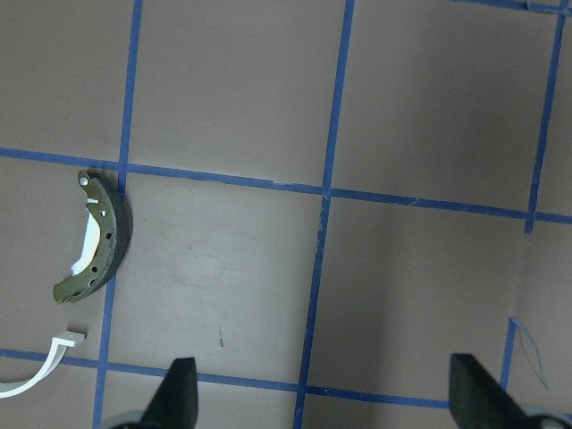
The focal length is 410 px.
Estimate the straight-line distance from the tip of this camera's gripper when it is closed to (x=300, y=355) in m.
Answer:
0.352

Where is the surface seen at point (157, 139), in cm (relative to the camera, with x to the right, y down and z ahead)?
(-15.1, -8.9, 48.1)

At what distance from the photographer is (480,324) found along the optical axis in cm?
49.4

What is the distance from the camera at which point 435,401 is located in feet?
1.638

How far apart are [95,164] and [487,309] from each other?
19.38 inches

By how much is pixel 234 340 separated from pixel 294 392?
0.096 metres

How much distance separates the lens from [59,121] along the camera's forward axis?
0.479m

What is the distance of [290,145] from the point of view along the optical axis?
18.95 inches

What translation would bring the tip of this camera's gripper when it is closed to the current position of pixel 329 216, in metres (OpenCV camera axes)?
(0.036, -0.057, 0.326)

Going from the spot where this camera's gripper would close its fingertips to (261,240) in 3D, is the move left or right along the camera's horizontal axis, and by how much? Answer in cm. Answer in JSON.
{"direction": "left", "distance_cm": 4.4}

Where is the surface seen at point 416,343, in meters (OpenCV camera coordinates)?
(0.154, 0.152, 0.495)

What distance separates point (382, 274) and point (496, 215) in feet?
0.495

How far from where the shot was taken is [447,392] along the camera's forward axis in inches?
19.63

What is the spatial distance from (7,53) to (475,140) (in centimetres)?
54.9

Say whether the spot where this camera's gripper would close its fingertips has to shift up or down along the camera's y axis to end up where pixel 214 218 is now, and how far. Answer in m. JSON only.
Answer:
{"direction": "up", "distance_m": 0.055}

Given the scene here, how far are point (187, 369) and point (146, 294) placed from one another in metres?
0.383

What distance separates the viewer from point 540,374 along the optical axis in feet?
1.633

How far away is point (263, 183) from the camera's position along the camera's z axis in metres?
0.484

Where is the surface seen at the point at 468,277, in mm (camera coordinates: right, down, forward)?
(214, 73, 491)

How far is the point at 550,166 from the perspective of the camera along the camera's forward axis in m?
0.483

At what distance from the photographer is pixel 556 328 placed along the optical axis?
49.5 cm

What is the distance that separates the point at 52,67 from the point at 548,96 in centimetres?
57.4
